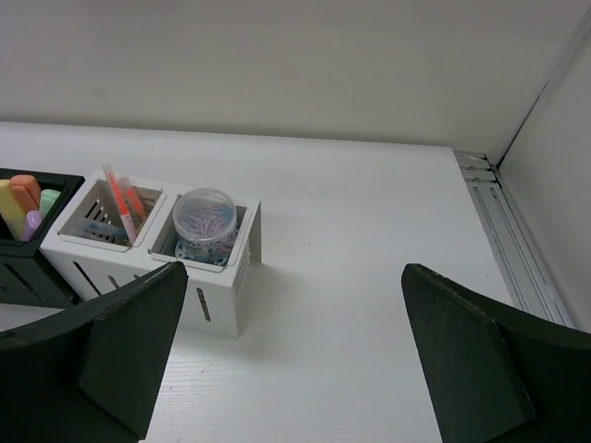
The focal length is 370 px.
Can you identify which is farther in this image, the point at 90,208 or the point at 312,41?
the point at 312,41

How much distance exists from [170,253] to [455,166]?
50.0 centimetres

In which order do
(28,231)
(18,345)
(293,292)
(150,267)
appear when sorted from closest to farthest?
(18,345)
(150,267)
(28,231)
(293,292)

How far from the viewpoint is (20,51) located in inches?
21.13

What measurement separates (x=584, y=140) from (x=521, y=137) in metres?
0.133

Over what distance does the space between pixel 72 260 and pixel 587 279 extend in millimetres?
638

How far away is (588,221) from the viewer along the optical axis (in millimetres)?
506

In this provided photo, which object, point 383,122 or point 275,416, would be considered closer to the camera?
point 275,416

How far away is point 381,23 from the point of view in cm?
50.8

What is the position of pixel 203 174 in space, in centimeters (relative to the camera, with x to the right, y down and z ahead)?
(-14.6, -7.5, 58.0)

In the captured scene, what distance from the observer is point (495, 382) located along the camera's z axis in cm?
8.1

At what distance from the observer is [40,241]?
1.096 feet

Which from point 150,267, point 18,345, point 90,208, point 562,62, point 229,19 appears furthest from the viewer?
point 562,62

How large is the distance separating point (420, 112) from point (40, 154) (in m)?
0.631

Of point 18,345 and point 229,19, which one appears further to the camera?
point 229,19

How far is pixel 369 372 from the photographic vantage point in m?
0.407

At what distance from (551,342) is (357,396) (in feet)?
1.190

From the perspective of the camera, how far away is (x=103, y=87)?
1.918ft

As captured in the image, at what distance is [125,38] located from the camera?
0.523 meters

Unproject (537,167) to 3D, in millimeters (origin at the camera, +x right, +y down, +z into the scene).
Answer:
(400, -89, 604)

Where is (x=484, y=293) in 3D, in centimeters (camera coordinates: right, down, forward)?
(24.8, 9.5, 48.2)

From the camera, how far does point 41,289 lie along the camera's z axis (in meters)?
0.376

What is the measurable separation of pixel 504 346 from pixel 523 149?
680 mm
